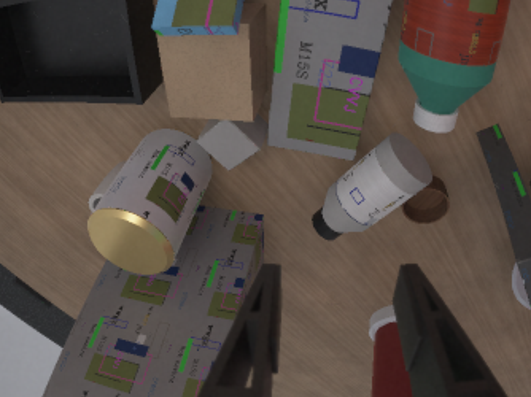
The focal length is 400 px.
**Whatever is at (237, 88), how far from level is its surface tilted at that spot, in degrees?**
0

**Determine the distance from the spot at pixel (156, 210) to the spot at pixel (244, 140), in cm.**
8

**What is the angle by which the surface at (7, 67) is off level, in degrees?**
90

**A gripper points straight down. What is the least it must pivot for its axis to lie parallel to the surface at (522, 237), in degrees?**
0

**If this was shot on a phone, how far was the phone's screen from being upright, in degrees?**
46

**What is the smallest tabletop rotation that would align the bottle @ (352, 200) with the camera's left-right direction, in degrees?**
57

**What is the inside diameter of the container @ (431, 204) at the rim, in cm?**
4

